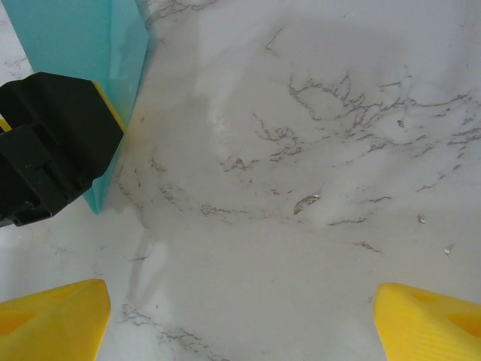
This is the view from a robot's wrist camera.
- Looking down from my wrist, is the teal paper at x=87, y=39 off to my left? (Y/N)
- Y.
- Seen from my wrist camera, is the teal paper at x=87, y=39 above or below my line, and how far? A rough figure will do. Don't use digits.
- Up by eight centimetres.
